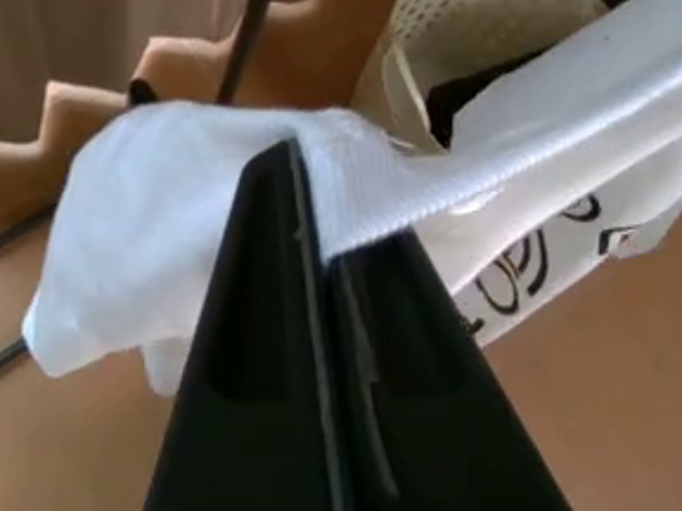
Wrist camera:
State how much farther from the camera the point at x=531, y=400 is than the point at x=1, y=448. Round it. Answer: 30 cm
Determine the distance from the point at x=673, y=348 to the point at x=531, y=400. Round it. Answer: 33 cm
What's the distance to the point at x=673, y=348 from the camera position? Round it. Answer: 157 cm
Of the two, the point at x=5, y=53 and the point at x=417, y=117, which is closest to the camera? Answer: the point at x=5, y=53
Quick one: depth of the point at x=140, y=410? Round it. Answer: 124 cm
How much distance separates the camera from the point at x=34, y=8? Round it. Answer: 99 cm
